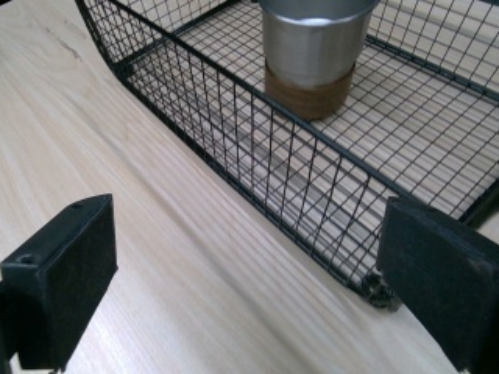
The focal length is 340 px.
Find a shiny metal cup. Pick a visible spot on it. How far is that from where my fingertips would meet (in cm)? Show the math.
Where the fingertips would meet: at (240, 206), depth ≈ 11.2 cm
Shiny metal cup: at (314, 28), depth ≈ 20.4 cm
Ahead = object depth - fingertip depth = 20.4 - 11.2 = 9.2 cm
Right of the fingertips ≈ 5.2 cm
Down from the fingertips ≈ -10.2 cm
Straight-line distance = √(ahead² + right² + down²) = √(9.2² + 5.2² + (-10.2)²) = 14.7 cm
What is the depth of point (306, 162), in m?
0.26
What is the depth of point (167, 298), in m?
0.22
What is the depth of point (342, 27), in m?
0.20
